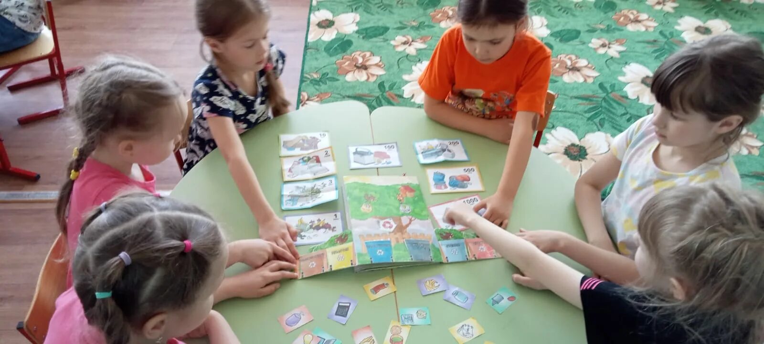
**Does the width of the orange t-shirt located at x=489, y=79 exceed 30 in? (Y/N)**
N

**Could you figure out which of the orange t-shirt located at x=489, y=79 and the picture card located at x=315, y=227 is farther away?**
the orange t-shirt

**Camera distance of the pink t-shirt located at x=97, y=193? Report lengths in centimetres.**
135.1 cm

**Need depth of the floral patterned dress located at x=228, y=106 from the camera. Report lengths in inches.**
62.8 in

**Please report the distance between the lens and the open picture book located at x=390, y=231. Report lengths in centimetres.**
139.4 cm

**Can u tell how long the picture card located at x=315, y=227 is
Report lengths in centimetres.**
11.8 cm

